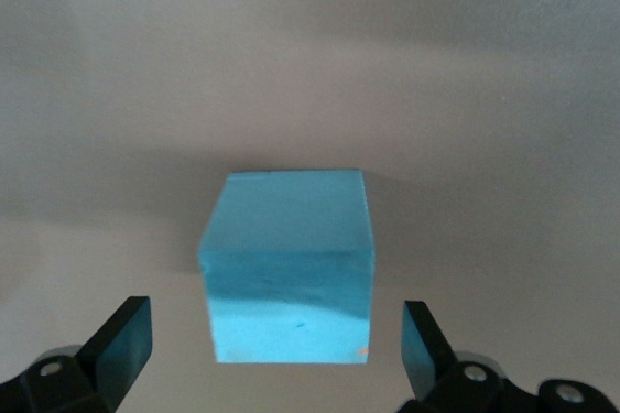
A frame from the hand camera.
### Grasp planning: width of the sky blue block located at 287,268? Answer in m. Answer in a sentence.
A grasp on the sky blue block located at 287,268 requires a jaw opening of about 0.062 m.

